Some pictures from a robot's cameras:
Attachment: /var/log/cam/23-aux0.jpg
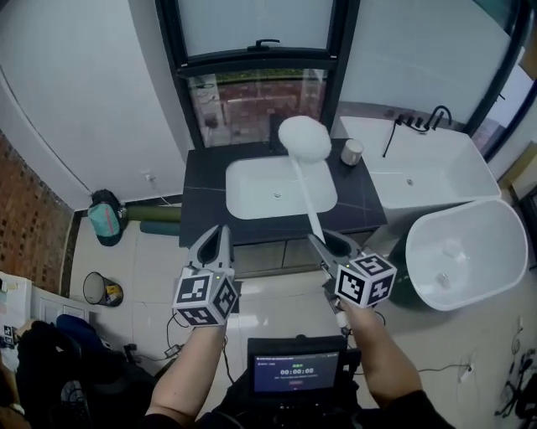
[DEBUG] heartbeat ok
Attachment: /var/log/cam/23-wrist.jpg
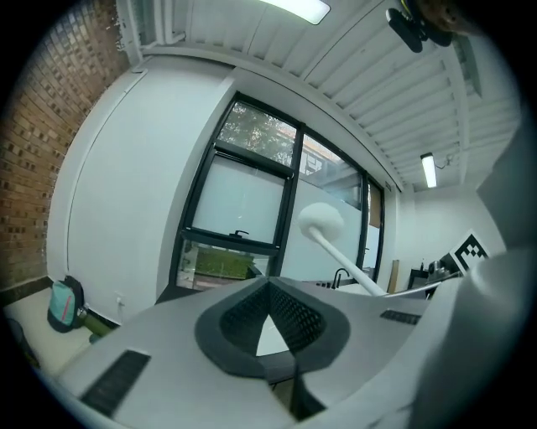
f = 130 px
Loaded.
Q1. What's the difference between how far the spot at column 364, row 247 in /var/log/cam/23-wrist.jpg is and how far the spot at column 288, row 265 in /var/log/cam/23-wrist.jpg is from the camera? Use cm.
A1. 66 cm.

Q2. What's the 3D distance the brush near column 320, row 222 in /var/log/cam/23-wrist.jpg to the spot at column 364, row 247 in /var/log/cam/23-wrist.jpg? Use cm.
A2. 271 cm.

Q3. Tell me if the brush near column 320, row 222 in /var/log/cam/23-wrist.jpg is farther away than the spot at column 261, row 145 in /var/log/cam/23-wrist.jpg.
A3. No.

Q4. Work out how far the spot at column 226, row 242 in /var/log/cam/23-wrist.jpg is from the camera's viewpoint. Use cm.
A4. 117 cm.

